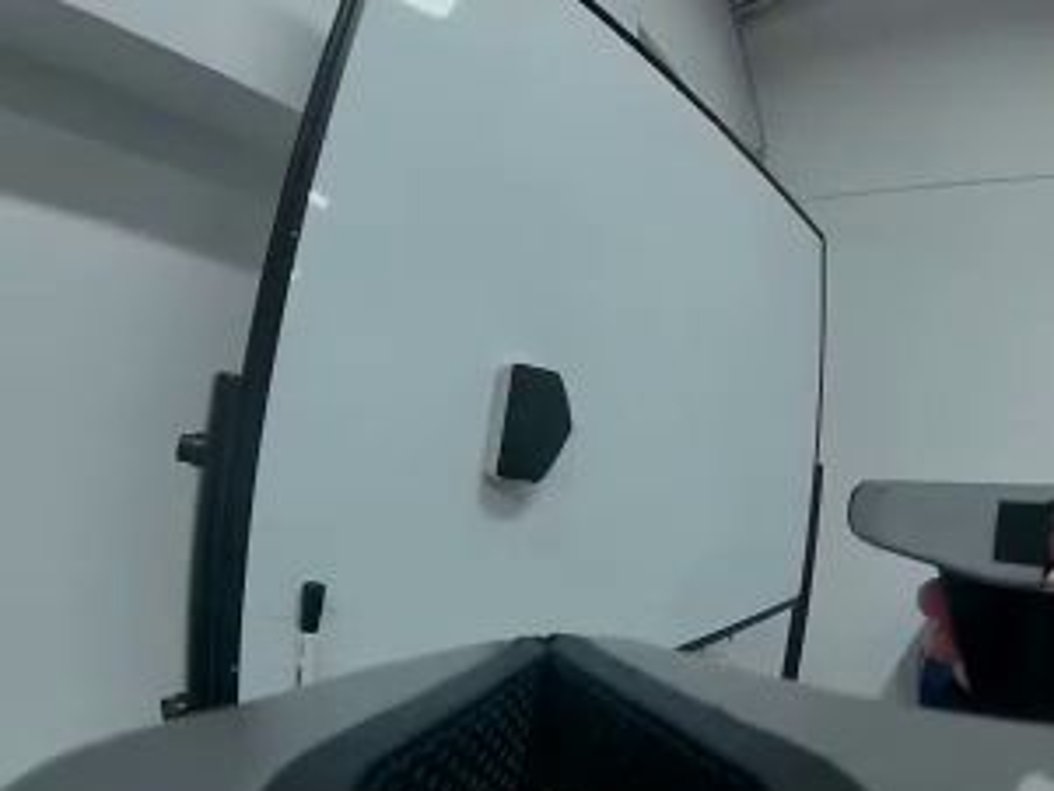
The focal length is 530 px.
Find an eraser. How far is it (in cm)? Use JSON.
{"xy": [530, 425], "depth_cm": 51.0}
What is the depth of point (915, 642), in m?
1.43
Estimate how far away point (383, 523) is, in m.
0.43
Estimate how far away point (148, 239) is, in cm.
53.4
